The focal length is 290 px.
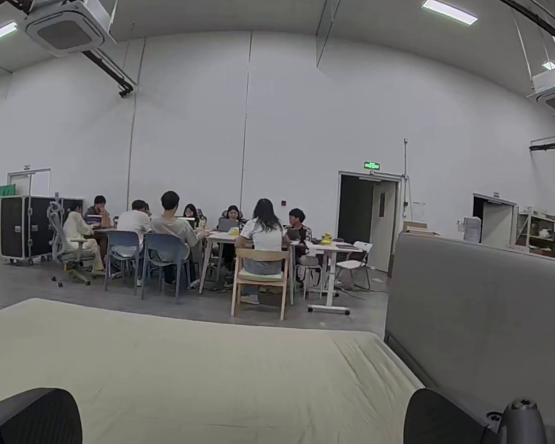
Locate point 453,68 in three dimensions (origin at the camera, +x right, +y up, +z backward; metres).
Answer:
(4.876, 4.263, -6.404)

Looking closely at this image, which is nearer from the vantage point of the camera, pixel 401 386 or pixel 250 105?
pixel 401 386

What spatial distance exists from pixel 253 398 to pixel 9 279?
15.011ft

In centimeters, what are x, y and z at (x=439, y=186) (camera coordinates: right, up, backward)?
(394.5, 93.5, -641.9)

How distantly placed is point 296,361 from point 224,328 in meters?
0.427

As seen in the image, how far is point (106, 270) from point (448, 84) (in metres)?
8.660

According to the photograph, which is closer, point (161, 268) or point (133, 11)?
point (161, 268)

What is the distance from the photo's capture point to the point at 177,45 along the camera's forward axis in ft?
19.605

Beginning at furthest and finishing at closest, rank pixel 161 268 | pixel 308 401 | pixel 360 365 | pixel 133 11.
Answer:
pixel 133 11, pixel 161 268, pixel 360 365, pixel 308 401

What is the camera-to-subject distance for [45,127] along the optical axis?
574.2cm

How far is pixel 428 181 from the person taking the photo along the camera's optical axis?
639.2 centimetres

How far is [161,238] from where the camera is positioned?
3.056 metres

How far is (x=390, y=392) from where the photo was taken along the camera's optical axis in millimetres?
798

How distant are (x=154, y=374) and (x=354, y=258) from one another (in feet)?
15.404

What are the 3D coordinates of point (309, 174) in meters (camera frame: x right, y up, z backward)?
(0.700, 1.023, -6.194)

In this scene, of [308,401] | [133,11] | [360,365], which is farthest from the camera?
[133,11]

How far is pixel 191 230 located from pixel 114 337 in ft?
7.215

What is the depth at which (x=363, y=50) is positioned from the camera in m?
6.247

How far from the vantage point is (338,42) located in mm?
6210

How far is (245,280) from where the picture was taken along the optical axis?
9.613 ft

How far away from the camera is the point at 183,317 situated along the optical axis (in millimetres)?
2650

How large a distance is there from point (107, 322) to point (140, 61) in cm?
697.5

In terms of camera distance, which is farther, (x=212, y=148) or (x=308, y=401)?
(x=212, y=148)
